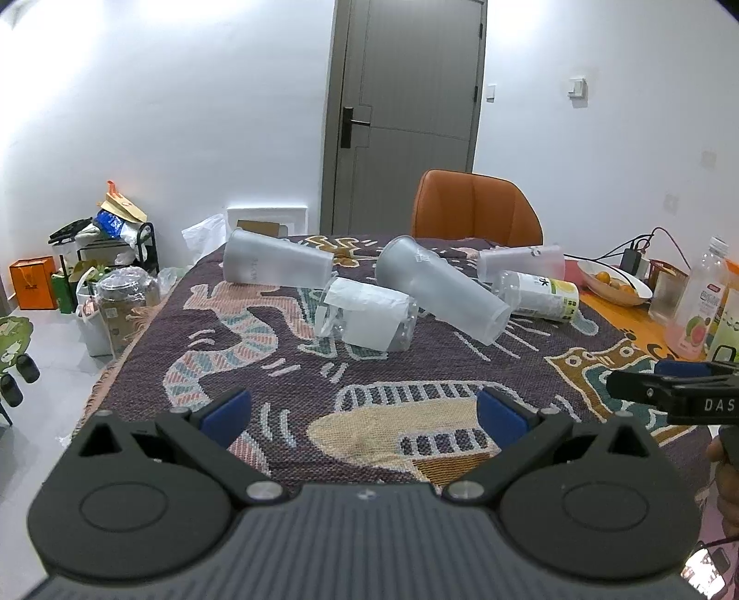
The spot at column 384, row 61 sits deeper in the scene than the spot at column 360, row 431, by 1.22 m.
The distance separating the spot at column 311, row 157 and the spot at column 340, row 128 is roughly 0.22 m.
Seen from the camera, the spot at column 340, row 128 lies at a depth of 1.63 m.
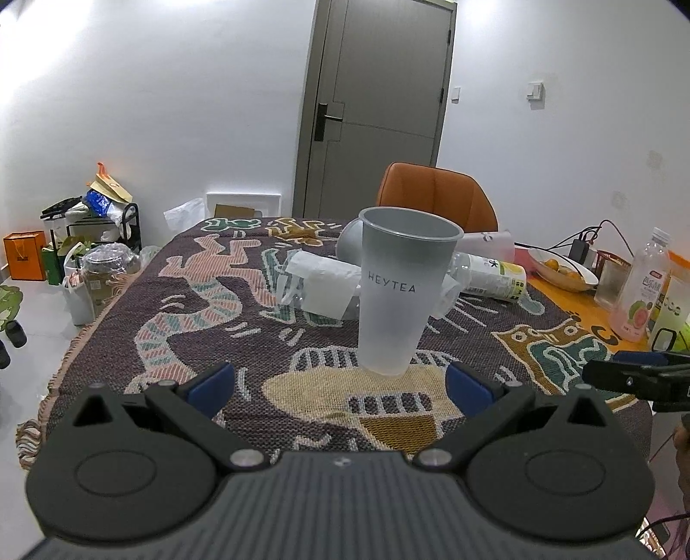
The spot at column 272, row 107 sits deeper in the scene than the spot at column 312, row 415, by 1.32 m.
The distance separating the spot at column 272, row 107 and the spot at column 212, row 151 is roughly 0.43 m.
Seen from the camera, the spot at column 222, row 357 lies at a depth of 0.28 m.
